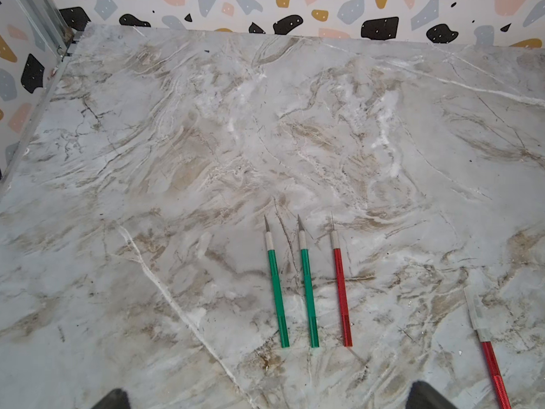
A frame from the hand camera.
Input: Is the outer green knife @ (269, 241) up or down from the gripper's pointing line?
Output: down
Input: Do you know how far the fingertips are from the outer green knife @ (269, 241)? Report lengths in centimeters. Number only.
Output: 21.5
